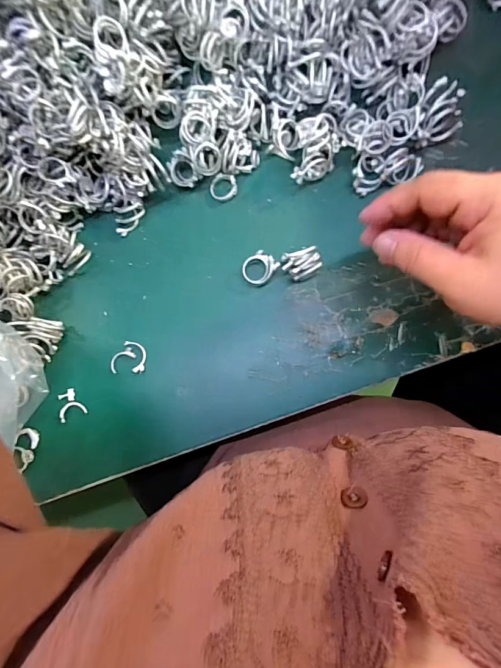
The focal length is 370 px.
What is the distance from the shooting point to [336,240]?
0.317 meters

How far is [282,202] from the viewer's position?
32.6cm

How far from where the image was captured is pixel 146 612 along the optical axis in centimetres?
12.2

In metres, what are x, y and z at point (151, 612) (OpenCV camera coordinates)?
(-0.037, 0.104, 0.124)

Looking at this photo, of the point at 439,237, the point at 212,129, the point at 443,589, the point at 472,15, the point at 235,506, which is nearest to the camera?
the point at 443,589

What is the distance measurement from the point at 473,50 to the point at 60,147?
339mm

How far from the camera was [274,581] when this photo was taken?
5.47 inches

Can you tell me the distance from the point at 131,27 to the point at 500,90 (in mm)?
285

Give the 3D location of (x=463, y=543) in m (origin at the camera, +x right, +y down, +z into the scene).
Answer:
(0.086, 0.085, 0.145)

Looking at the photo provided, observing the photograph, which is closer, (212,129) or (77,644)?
(77,644)

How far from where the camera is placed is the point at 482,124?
0.325 m

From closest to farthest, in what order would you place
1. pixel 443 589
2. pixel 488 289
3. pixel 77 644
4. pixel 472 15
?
pixel 77 644 < pixel 443 589 < pixel 488 289 < pixel 472 15

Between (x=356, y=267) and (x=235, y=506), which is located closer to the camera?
(x=235, y=506)

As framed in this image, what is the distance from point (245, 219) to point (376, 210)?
0.123m

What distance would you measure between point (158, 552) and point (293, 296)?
22.1cm

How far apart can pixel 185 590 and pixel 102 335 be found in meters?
0.229

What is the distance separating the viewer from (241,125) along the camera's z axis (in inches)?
12.32

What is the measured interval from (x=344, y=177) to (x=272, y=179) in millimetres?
58

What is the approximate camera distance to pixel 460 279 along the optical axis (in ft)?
0.678

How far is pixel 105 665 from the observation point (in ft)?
0.335

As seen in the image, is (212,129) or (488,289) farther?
(212,129)

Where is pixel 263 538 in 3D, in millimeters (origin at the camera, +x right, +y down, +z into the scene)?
(5, 91, 153)

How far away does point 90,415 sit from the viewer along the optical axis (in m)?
0.302
